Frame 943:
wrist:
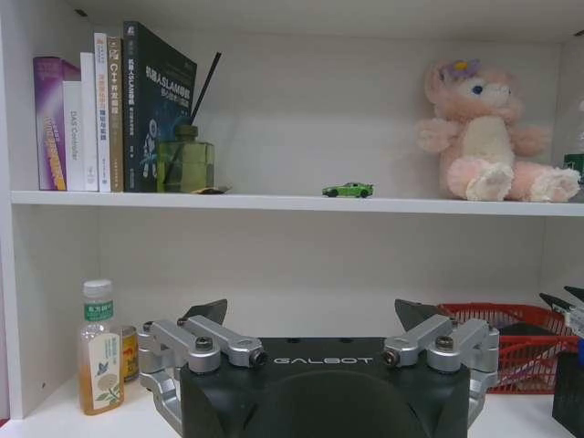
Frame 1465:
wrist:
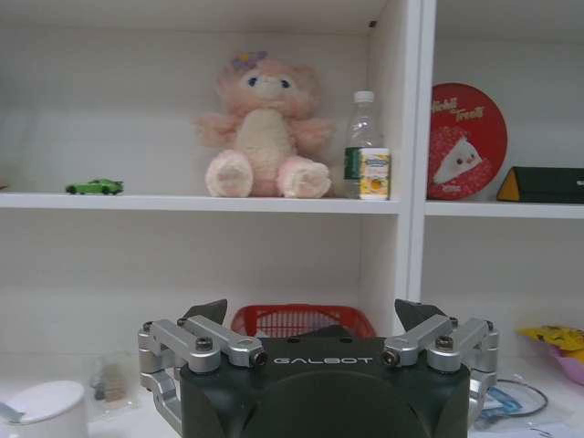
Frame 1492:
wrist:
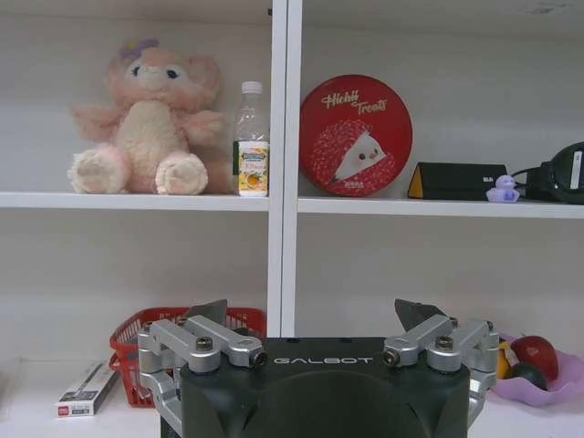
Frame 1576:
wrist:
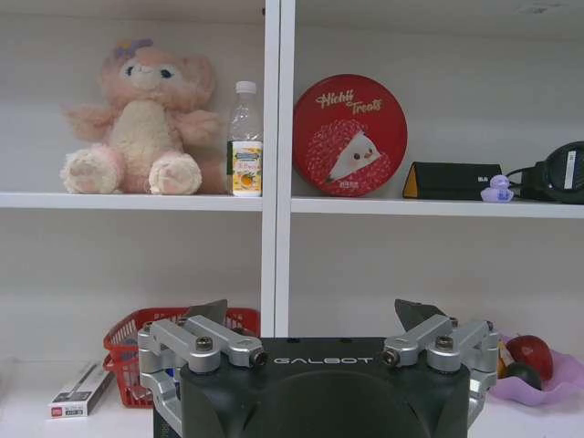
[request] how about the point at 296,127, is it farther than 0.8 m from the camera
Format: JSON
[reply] {"answer": false}
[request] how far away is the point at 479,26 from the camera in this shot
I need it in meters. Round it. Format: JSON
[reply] {"answer_m": 0.66}
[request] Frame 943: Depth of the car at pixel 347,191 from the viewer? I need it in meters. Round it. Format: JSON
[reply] {"answer_m": 0.57}
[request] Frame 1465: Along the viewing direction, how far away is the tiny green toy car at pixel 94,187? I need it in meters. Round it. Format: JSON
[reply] {"answer_m": 0.55}
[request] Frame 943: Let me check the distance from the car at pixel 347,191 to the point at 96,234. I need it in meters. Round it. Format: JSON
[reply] {"answer_m": 0.53}
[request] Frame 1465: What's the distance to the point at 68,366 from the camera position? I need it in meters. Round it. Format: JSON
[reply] {"answer_m": 0.71}
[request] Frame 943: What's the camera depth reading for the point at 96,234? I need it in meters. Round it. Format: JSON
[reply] {"answer_m": 0.74}
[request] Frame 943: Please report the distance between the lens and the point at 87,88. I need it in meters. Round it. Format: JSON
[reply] {"answer_m": 0.54}
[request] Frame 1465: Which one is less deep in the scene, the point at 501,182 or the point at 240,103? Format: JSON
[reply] {"answer": "point at 240,103"}
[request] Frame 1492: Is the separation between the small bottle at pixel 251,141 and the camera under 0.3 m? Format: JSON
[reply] {"answer": false}
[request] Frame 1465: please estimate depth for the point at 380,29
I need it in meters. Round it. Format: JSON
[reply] {"answer_m": 0.62}
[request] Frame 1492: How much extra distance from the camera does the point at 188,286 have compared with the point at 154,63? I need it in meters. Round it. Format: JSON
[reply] {"answer_m": 0.15}
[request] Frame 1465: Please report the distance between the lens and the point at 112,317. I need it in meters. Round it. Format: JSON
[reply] {"answer_m": 0.76}
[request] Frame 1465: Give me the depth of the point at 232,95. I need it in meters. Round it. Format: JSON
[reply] {"answer_m": 0.64}
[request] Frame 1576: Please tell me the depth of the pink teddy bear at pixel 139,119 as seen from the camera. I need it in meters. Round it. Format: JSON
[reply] {"answer_m": 0.57}
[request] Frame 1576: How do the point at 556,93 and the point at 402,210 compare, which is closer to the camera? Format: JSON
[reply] {"answer": "point at 402,210"}
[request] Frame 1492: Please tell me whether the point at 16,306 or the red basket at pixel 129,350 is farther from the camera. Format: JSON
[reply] {"answer": "point at 16,306"}
